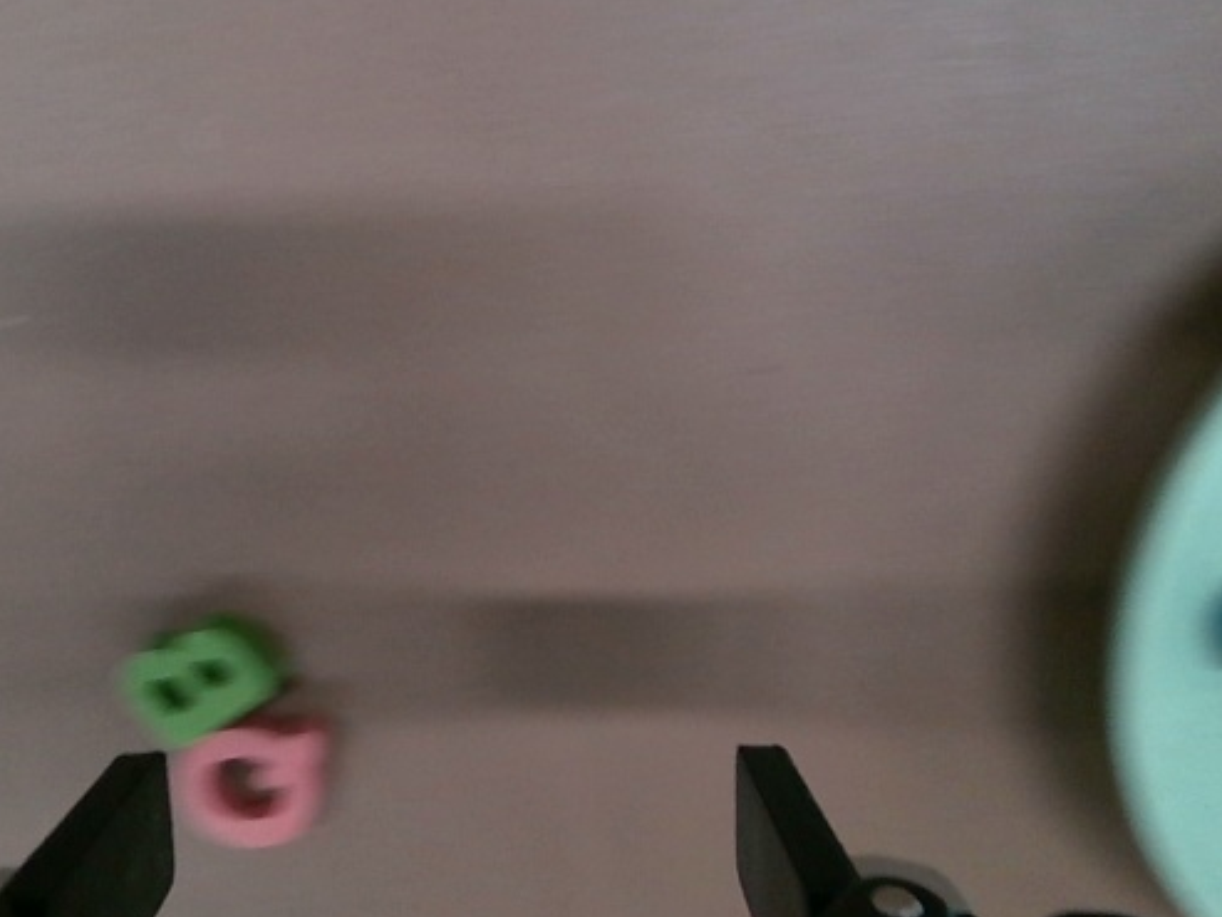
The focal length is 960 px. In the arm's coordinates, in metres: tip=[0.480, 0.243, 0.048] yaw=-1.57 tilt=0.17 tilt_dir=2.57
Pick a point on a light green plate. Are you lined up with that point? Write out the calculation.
Light green plate: pixel (1208, 744)
Going straight down, the gripper lands at: (487, 619)
Gap right in the picture: about 0.154 m
Gap up in the picture: about -0.021 m
Picture right, in the arm's axes = (cos(yaw), sin(yaw)) = (cos(-1.57), sin(-1.57)) = (0.001, -1.000)
Picture up, in the arm's axes = (-sin(yaw), cos(yaw)) = (1.000, 0.001)
Move = gap right * picture right + gap up * picture up = 0.154 * (0.001, -1.000) + (-0.021) * (1.000, 0.001) = (-0.021, -0.154) m
Target = tip + move = (0.480, 0.243) + (-0.021, -0.154) = (0.459, 0.089) m
Length of the move = sqrt((-0.021)^2 + (-0.154)^2) = 0.155 m
Lined up (within 0.02 m)? 0.155 >= 0.02, so no
